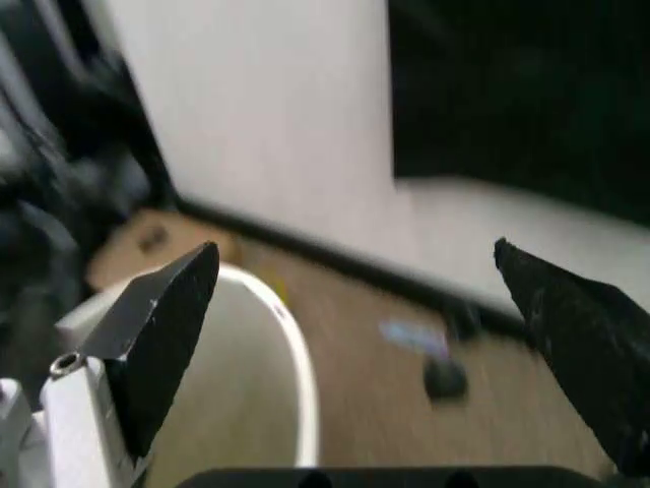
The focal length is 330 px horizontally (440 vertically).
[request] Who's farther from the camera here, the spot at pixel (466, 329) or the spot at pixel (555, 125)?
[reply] The spot at pixel (466, 329) sits farther back.
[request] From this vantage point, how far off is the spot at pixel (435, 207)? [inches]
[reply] Its depth is about 18.5 inches.
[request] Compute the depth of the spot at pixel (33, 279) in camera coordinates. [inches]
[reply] Roughly 25.5 inches.
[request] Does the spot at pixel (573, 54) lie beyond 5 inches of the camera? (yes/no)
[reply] yes
